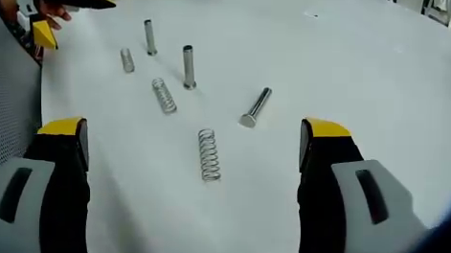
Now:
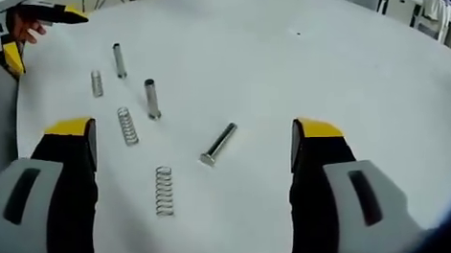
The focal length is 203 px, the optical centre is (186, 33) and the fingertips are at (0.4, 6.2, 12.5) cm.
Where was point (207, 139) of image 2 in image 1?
[244, 104]
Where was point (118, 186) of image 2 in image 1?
[158, 154]
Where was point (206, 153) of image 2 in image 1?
[247, 114]
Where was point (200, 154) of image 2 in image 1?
[241, 116]
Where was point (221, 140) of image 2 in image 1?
[259, 102]
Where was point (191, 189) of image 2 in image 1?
[233, 150]
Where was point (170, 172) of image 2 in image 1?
[213, 134]
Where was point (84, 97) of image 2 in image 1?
[113, 75]
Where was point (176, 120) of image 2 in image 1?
[210, 89]
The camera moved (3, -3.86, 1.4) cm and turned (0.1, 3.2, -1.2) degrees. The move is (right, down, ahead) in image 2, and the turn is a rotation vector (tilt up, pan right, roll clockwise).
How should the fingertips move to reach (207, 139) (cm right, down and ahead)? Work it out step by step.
Same point in image 1: (244, 104)
Lens distortion: too large to triangulate
Depth by eye ≈ 21.3 cm
Right of the camera ≈ 2.4 cm
Down from the camera ≈ 12.4 cm
Offset = (right, down, depth) - fingertips = (2.4, 12.4, 21.3) - (0.4, 6.2, 12.5) = (2.0, 6.2, 8.8) cm
Between the fingers? no
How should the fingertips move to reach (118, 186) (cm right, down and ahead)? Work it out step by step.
Same point in image 1: (158, 154)
Lens distortion: too large to triangulate
Depth by eye ≈ 15.2 cm
Right of the camera ≈ -6.9 cm
Down from the camera ≈ 15.4 cm
Offset = (right, down, depth) - fingertips = (-6.9, 15.4, 15.2) - (0.4, 6.2, 12.5) = (-7.3, 9.2, 2.7) cm
Between the fingers? no
